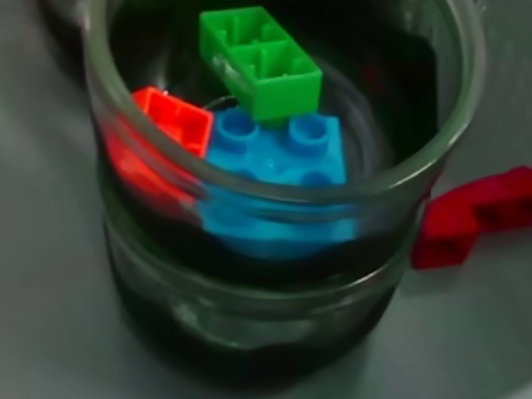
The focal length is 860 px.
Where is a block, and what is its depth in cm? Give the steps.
Location: (252, 54)
Edges: (216, 11), (303, 113)
Apparent size = √((303 - 216)² + (113 - 11)²) = 134 px
True size ≈ 3.2 cm
Depth = focal length · true size / apparent size = 860 · 3.2 / 134 = 20.5 cm
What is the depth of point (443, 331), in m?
0.24
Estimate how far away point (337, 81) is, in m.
0.21
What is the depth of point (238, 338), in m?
0.20
